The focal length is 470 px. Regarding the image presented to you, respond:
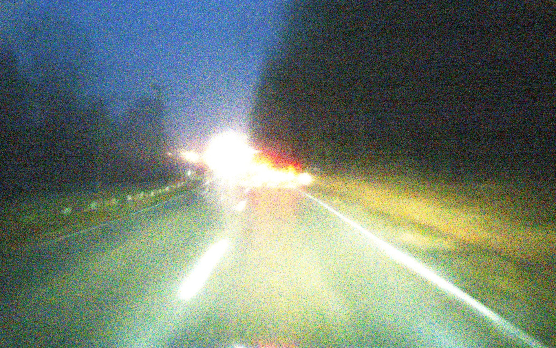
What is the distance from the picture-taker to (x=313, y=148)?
2234 inches

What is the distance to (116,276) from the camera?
667 centimetres

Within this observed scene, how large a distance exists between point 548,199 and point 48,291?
1072 cm

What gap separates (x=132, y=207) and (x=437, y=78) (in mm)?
13692

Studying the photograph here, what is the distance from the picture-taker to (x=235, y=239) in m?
10.3

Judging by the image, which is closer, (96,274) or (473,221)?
(96,274)

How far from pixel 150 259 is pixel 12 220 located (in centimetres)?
470

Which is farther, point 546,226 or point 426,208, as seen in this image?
point 426,208

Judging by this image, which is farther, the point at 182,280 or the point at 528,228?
the point at 528,228

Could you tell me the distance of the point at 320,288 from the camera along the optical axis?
6.24 m

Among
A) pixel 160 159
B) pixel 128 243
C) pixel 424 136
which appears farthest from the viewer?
pixel 160 159

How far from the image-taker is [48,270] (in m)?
6.97

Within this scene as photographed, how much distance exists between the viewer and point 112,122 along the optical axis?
17.0 meters

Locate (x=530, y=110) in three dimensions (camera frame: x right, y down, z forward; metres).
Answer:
(7.06, -1.64, 13.32)

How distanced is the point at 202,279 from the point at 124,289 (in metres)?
1.07

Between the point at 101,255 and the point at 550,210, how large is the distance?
9.19 metres

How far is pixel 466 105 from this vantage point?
17.8m

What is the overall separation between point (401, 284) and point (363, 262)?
1352mm

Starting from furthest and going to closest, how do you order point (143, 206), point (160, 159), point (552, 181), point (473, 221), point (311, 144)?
point (311, 144)
point (160, 159)
point (143, 206)
point (552, 181)
point (473, 221)

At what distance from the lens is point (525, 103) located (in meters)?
13.6

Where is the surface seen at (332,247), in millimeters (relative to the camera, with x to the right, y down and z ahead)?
(985, 1449, 9316)

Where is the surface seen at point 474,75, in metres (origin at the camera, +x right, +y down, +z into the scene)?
(7.12, -3.39, 17.35)

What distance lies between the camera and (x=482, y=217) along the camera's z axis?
1068 cm
